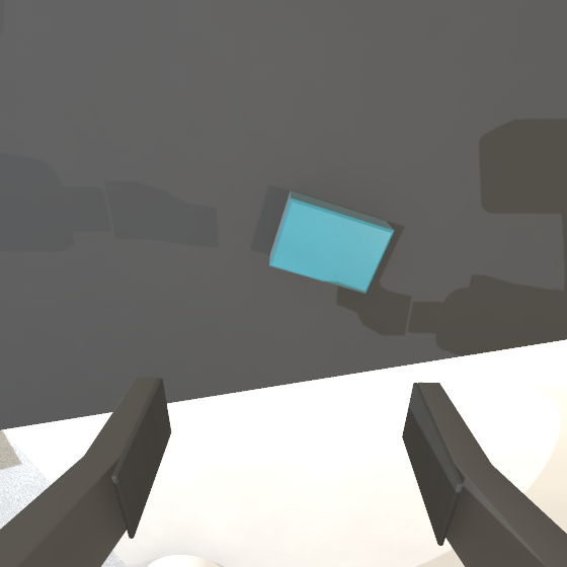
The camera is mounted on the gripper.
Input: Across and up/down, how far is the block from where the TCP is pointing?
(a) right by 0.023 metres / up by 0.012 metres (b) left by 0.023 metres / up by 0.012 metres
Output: a
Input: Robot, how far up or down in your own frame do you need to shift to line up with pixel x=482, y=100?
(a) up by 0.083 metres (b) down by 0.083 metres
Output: a
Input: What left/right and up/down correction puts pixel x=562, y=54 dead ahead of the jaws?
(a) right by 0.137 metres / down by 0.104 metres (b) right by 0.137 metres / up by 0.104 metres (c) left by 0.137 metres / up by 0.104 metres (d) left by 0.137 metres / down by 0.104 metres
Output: b
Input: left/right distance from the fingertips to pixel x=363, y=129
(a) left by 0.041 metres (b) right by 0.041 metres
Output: b
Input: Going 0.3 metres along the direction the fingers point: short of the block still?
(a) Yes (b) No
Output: b
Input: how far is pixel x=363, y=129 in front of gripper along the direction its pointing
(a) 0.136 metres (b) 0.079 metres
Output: a
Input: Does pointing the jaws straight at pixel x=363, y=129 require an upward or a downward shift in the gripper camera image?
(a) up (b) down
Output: a
